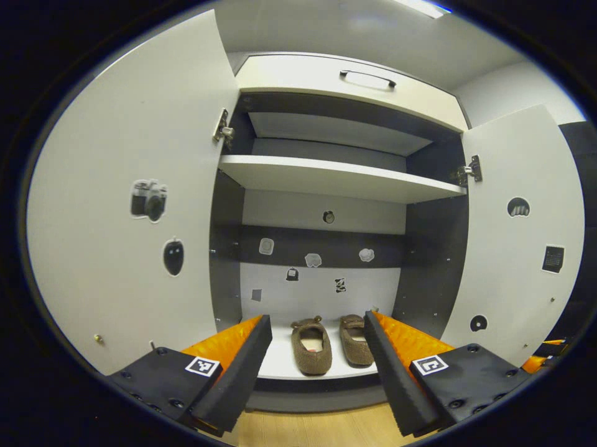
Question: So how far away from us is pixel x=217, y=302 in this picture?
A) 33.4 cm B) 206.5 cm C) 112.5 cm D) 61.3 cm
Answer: A

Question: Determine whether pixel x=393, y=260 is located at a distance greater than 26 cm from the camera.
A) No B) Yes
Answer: B

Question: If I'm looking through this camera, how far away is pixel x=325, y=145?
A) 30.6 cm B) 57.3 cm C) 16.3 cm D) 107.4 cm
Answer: B

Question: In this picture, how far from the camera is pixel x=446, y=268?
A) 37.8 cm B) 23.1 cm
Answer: A

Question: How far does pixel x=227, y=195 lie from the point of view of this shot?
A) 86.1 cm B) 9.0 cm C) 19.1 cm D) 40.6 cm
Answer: D

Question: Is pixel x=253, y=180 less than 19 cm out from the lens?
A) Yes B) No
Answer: B

